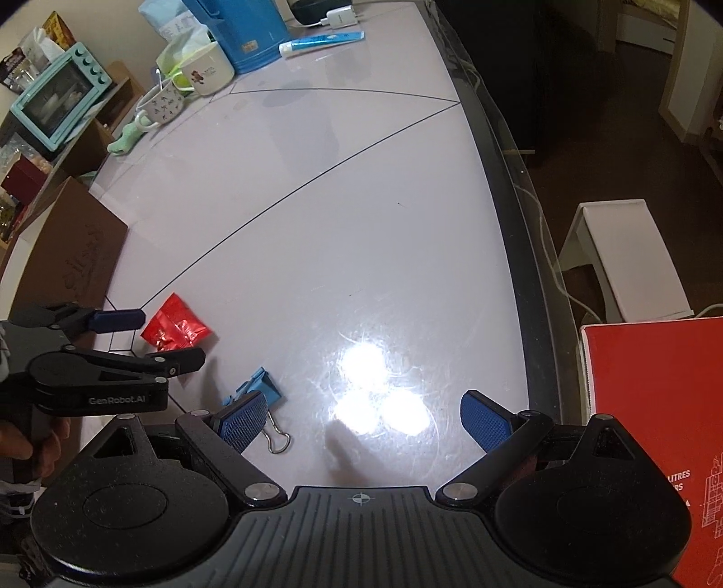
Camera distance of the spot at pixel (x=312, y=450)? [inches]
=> 8.1in
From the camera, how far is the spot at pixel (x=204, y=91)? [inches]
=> 18.2in
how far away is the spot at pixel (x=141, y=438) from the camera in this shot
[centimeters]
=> 6.8cm
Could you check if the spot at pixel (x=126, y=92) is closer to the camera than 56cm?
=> No
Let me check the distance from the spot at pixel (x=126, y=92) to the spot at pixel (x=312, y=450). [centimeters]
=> 160.0cm
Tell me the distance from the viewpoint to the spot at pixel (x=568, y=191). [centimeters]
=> 104.6cm
